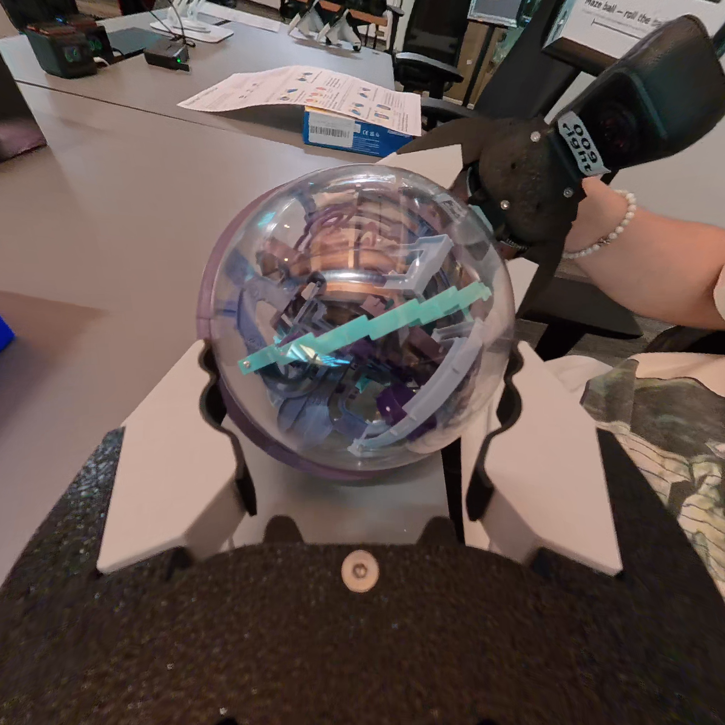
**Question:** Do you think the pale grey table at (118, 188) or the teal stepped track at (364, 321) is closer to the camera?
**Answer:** Of the two, the pale grey table at (118, 188) and the teal stepped track at (364, 321), the one nearest the camera is the teal stepped track.

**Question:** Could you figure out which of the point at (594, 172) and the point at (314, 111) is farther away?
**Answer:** Of the pair the point at (594, 172) and the point at (314, 111), the one farther out is the point at (314, 111).

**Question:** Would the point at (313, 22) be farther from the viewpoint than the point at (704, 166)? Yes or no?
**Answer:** No.

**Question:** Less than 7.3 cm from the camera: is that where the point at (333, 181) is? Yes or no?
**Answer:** No.

